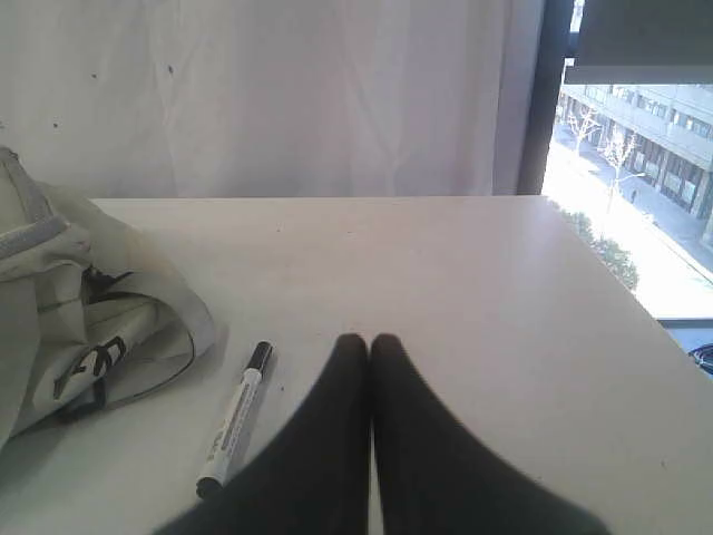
- camera-nearest of the desk near (468, 280) and the bag near (67, 313): bag
- deeper object, the surface at (450, 68) vs the surface at (627, 40): surface at (627, 40)
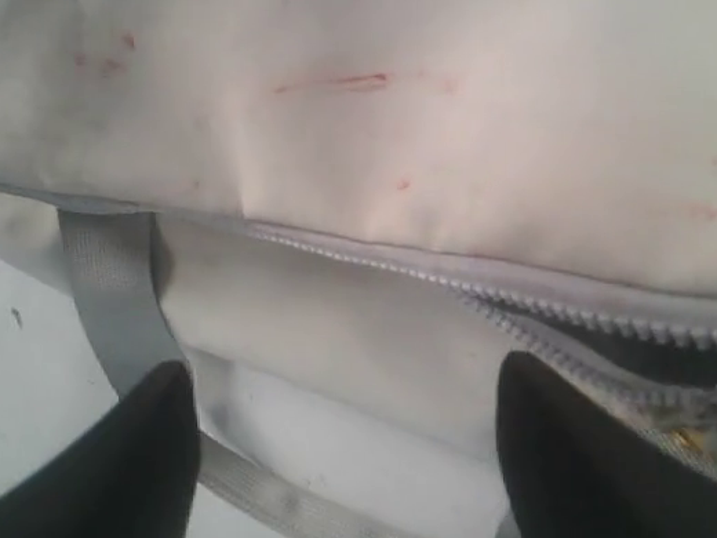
- camera-nearest of the surface at (50, 356) and the surface at (617, 497): surface at (617, 497)
- deeper object, the surface at (264, 377) vs the surface at (150, 530): surface at (264, 377)
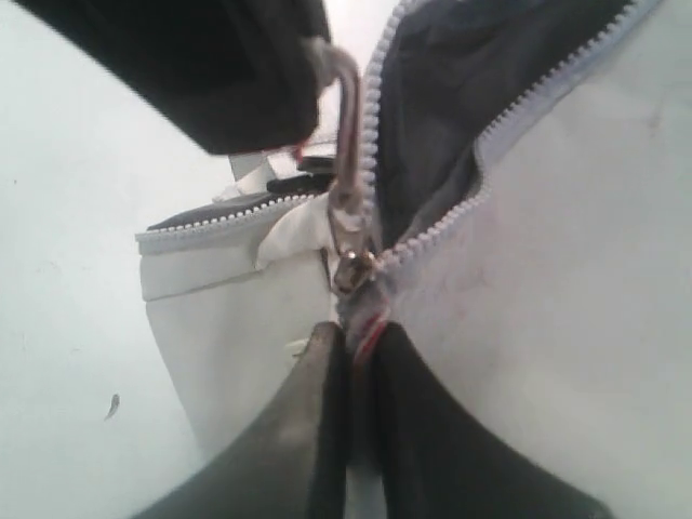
- camera-nearest of the surface at (487, 491) and the surface at (65, 479): surface at (487, 491)
- deeper object, the surface at (281, 460) vs the surface at (131, 103): surface at (131, 103)
